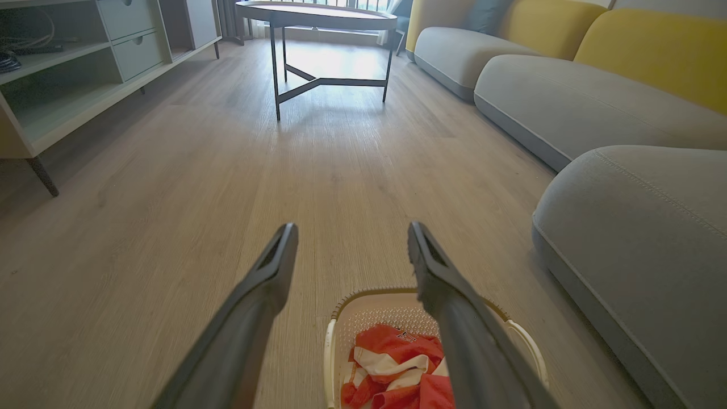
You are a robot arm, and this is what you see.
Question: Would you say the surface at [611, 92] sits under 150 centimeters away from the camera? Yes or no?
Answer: Yes

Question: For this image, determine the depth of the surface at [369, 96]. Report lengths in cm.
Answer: 180.5 centimeters

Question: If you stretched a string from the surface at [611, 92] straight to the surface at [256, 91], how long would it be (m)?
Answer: 1.746 meters

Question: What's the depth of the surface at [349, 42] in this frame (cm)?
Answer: 334.4 centimeters

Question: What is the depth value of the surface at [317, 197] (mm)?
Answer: 924 millimeters

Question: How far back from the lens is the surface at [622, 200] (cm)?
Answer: 50.2 centimeters

